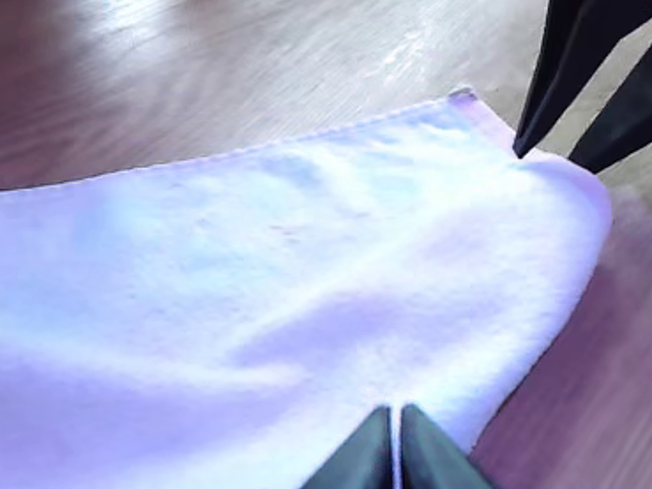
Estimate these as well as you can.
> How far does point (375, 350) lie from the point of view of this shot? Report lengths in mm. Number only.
247
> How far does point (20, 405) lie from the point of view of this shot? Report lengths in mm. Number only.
231
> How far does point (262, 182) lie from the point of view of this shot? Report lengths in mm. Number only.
322
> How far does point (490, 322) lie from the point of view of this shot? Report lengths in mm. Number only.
251
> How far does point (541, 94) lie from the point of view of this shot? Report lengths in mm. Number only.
304
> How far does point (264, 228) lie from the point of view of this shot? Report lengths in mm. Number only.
300
